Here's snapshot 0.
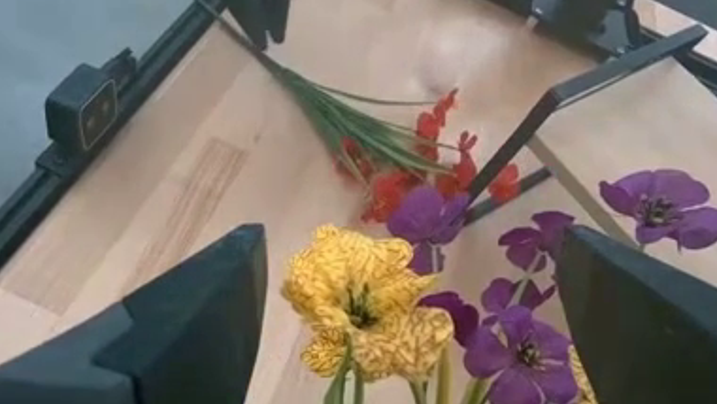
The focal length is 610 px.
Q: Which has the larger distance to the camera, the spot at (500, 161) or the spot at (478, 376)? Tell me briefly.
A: The spot at (500, 161), I'd say.
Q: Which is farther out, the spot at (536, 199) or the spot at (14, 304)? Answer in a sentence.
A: I'd go with the spot at (536, 199).
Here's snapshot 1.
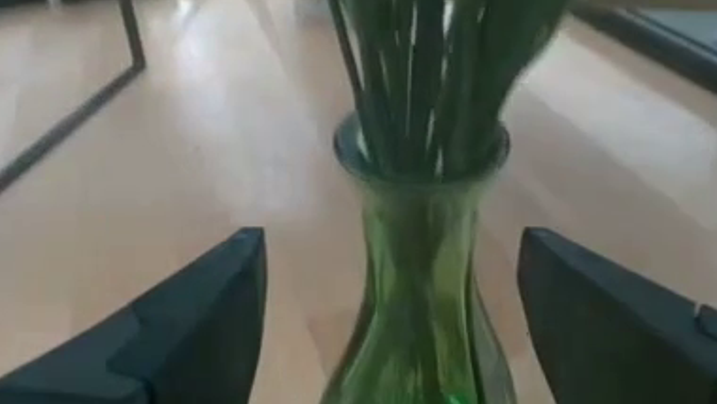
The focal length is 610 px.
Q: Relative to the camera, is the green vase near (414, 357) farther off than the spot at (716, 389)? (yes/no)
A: Yes.
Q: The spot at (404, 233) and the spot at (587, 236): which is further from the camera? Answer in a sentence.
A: It's the spot at (587, 236).
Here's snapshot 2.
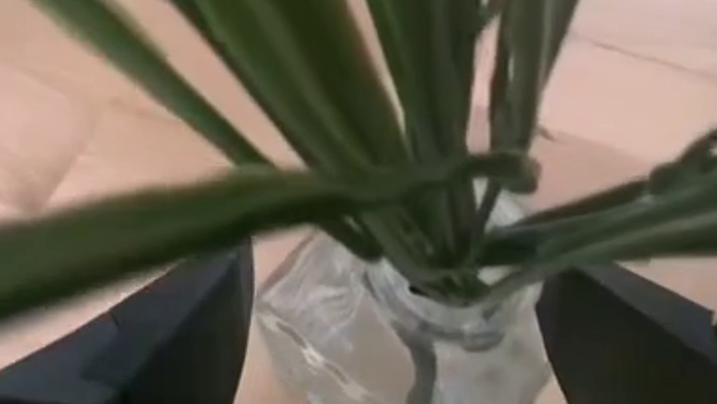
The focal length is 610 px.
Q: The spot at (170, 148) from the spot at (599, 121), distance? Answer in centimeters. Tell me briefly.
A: ~14.5 centimeters
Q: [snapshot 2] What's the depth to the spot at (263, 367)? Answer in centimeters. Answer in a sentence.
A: That's 17.2 centimeters.
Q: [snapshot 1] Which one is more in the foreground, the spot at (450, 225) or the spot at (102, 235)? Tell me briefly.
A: the spot at (450, 225)
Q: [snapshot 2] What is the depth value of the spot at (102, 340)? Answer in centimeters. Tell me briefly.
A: Roughly 6.8 centimeters.
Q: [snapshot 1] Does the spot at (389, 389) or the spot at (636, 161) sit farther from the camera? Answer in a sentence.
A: The spot at (636, 161) is the more distant one.
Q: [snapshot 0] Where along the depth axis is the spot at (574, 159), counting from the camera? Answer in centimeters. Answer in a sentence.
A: The depth is 38.5 centimeters.
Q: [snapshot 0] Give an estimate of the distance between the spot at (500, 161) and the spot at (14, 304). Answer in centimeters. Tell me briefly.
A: roughly 32.4 centimeters
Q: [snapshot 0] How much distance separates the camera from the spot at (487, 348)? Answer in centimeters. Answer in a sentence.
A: I'd estimate 20.7 centimeters.
